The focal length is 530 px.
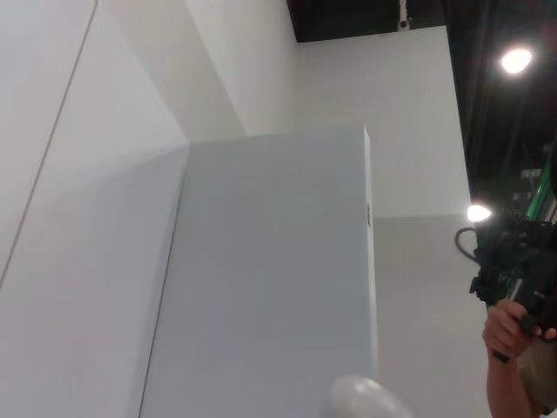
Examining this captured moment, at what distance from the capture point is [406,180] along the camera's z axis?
88.62 inches

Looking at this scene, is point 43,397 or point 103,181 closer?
point 43,397

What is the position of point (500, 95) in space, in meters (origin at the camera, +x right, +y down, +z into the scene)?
(1.596, -0.813, 3.747)

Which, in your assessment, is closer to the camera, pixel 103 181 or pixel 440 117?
pixel 103 181

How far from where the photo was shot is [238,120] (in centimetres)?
160.7

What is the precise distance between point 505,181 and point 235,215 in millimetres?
3927

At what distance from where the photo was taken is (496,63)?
355.5cm

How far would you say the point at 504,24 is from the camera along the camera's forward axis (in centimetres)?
333.3

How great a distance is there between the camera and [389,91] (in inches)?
98.75

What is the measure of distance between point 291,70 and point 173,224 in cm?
166.7

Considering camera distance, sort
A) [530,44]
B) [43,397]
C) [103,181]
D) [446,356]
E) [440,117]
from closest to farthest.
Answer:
[43,397]
[103,181]
[446,356]
[440,117]
[530,44]

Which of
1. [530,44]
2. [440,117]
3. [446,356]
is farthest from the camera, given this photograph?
[530,44]

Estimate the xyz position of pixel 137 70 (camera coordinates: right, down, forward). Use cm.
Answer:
(-24.4, -25.5, 96.1)

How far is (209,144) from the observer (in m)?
1.169

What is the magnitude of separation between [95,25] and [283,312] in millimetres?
560

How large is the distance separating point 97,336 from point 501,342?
0.643 metres

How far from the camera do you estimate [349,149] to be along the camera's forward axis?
3.602 feet

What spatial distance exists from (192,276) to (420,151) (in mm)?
1590

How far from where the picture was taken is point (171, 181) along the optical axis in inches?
41.78

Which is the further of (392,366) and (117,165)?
(392,366)

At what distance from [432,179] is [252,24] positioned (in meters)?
0.973

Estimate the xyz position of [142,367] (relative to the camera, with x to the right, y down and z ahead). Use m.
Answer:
(-0.218, 0.262, 0.894)

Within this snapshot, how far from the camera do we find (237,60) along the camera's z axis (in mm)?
1658
